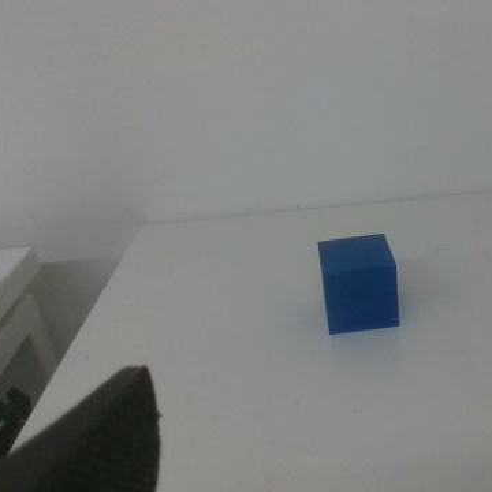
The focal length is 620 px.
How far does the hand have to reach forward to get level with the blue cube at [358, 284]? Close to 281 millimeters.
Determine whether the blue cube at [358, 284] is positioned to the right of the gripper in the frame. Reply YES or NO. YES.
